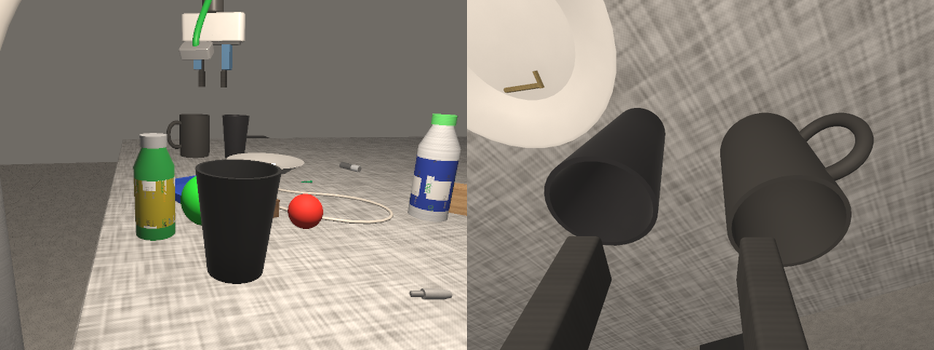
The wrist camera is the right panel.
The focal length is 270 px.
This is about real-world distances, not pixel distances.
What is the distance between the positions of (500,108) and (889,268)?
454 millimetres

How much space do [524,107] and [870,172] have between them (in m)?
0.325

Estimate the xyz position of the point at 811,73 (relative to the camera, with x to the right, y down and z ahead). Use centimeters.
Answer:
(9.0, -8.2, 22.0)

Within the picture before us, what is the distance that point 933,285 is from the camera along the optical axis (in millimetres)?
1743

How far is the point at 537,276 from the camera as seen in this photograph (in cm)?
36.3

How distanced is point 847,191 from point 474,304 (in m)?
0.526

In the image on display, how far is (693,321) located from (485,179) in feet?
1.083

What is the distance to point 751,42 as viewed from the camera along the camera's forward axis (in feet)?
0.685

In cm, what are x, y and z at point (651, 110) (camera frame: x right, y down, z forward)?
(-4.3, -5.6, 23.9)

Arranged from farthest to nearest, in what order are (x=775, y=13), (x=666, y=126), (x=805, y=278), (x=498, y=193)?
(x=805, y=278)
(x=498, y=193)
(x=666, y=126)
(x=775, y=13)

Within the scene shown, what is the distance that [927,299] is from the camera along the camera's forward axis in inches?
71.81

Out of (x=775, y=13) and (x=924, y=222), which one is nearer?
(x=775, y=13)

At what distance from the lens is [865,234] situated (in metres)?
0.311

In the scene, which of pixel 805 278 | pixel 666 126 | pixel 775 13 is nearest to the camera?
pixel 775 13

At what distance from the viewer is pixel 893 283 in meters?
0.356

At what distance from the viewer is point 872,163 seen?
0.262 m

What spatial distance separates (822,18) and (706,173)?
0.159m

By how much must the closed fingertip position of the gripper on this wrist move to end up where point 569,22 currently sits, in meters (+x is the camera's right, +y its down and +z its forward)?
(-0.087, -0.139, 0.113)

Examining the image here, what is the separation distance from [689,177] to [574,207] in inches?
4.80

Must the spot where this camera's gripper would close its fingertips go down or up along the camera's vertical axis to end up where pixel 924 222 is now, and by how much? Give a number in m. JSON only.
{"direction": "down", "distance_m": 0.025}

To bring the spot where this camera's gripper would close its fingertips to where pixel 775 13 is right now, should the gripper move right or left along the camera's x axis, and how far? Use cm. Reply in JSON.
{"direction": "right", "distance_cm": 6.3}

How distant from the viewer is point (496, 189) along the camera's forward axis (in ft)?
0.945

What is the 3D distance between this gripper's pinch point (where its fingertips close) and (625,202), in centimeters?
12.5

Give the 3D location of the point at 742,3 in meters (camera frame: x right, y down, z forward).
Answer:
(0.030, -0.123, 0.195)

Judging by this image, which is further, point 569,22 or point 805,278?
point 805,278

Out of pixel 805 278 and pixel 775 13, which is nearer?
pixel 775 13

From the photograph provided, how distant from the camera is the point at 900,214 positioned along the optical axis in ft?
0.966
